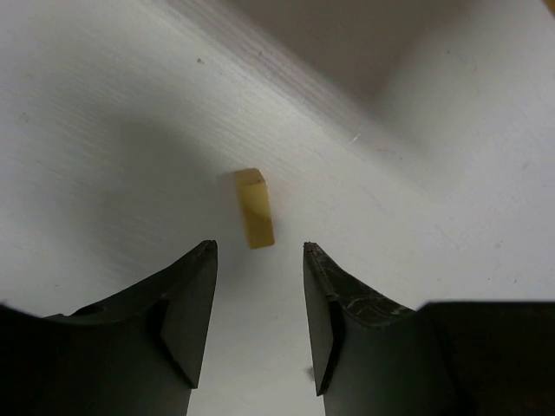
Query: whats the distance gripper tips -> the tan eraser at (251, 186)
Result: 2.8 cm.
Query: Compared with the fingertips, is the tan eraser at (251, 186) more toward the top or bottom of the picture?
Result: Top.
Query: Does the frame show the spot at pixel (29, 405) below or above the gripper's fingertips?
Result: Below.
